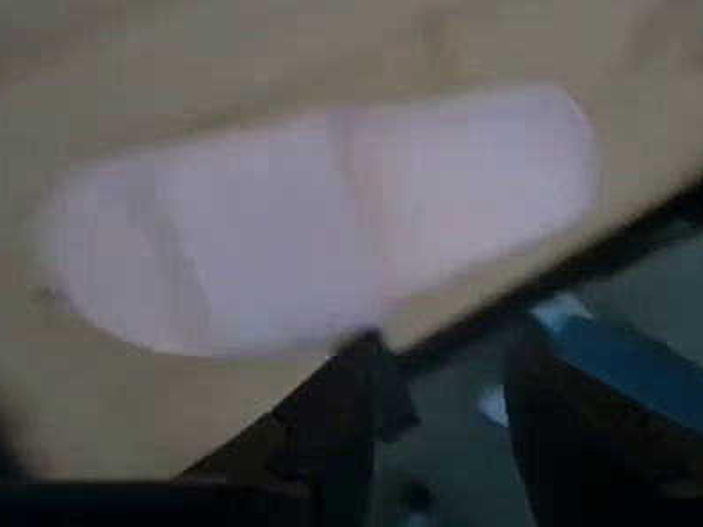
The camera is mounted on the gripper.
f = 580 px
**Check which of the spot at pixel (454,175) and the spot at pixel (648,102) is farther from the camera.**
the spot at pixel (648,102)

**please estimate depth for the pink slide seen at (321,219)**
28.5 cm

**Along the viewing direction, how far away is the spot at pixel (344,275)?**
29.2 cm

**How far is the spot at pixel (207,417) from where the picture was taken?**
29.5 cm

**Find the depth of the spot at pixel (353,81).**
28.4 cm

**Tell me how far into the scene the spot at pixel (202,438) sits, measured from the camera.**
29.6 cm

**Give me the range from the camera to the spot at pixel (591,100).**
31.7 cm

